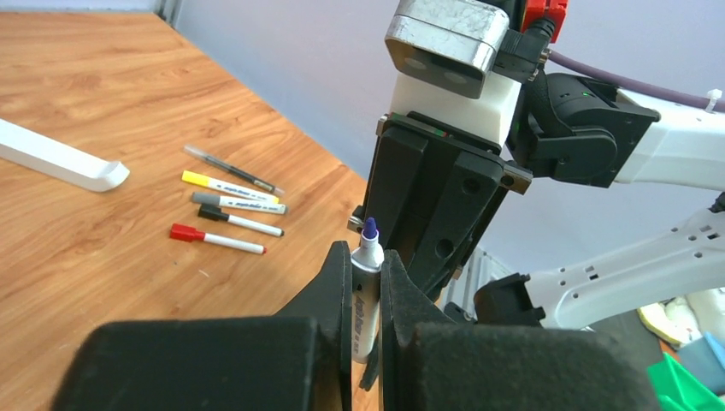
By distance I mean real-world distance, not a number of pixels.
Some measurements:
Prompt: Distance from the point at (x=224, y=67) to the point at (x=418, y=23)?
Response: approximately 72.5 centimeters

Prompt: Looking from the camera, how much further away is the point at (x=108, y=104) than the point at (x=418, y=23)?
Response: approximately 32.6 centimeters

Prompt: How far is the point at (x=170, y=247) from where the picture was taken?
Response: approximately 38.0 centimeters

Prompt: Which is the more distant of the point at (x=307, y=173) and the point at (x=79, y=260)?
Response: the point at (x=307, y=173)

Prompt: Taking the point at (x=540, y=286) as the closer one, how much farther is the point at (x=224, y=67)?
Response: approximately 35.4 centimeters

Prompt: Based on this photo, what's the distance between the point at (x=108, y=104) and the point at (x=540, y=286)?
Response: approximately 56.4 centimeters

